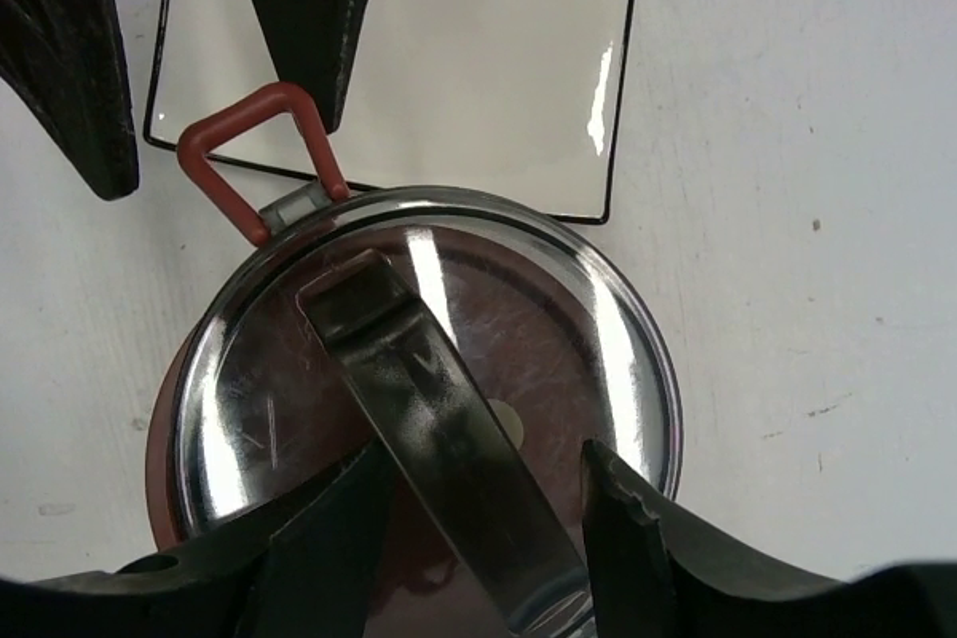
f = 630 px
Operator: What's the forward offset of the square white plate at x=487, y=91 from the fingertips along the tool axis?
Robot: Close to 22.9 cm.
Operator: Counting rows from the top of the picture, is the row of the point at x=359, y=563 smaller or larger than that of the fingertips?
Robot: The row number is larger for the point at x=359, y=563.
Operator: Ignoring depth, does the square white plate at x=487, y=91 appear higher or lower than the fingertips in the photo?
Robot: The square white plate at x=487, y=91 is higher in the photo.
